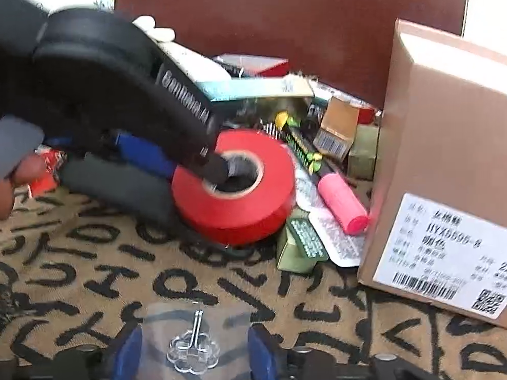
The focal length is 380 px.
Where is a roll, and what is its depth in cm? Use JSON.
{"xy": [246, 211], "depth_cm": 20.1}
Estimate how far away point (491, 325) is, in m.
0.17
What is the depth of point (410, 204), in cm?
15.2
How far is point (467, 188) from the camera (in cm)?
13.3
